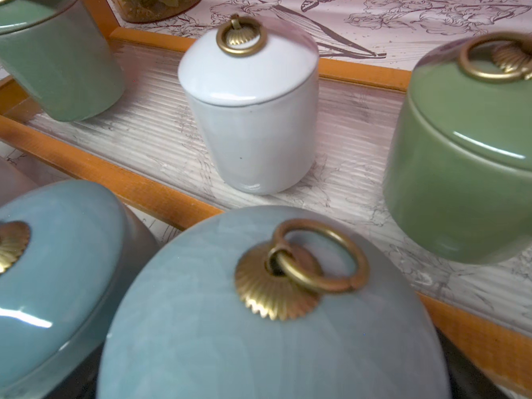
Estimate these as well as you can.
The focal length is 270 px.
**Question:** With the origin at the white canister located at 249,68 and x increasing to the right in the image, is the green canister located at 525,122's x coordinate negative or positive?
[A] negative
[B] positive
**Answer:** B

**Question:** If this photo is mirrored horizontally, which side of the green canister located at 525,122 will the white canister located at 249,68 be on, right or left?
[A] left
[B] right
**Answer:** B

